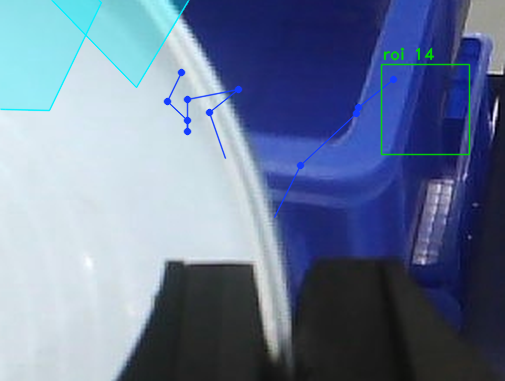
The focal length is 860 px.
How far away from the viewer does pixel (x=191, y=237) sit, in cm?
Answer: Approx. 14.1 cm.
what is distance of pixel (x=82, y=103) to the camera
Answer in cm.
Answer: Approx. 15.1 cm.
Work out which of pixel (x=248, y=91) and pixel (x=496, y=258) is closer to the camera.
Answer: Pixel (x=496, y=258).
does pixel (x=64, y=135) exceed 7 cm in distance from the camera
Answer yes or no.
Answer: Yes.
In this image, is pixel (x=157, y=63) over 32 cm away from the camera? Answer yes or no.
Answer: No.
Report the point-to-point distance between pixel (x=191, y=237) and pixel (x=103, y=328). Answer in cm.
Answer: Approx. 2.6 cm.
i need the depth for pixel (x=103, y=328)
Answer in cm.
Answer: Approx. 15.3 cm.
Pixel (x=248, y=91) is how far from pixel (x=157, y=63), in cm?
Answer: Approx. 47.0 cm.
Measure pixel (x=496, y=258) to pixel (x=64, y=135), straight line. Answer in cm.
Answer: Approx. 33.0 cm.
